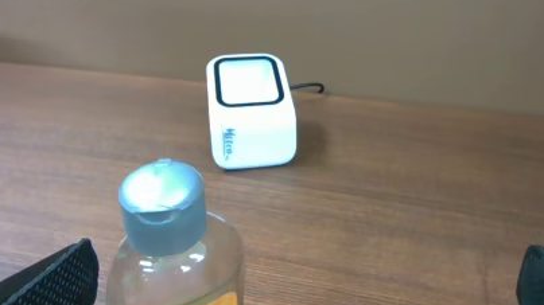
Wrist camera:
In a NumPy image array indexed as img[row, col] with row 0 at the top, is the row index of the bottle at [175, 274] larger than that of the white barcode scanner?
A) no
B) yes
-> B)
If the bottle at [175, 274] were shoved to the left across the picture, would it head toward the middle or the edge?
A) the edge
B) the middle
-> A)
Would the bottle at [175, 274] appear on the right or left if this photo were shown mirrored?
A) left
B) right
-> B)
